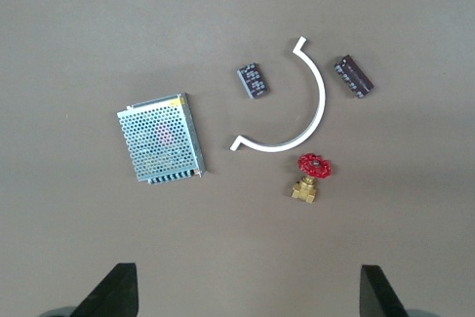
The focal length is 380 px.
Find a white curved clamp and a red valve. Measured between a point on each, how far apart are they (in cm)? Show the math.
White curved clamp: pixel (300, 138), depth ≈ 57.0 cm
Red valve: pixel (311, 163), depth ≈ 56.8 cm
Offset across the image ≈ 4.0 cm
Depth offset = 57.0 - 56.8 = 0.2 cm
Straight-line distance = √(offset across the image² + depth offset²) = √(4.0² + 0.2²) = 4.0 cm
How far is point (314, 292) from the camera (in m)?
0.645
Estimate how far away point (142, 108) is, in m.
0.561
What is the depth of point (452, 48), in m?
0.556
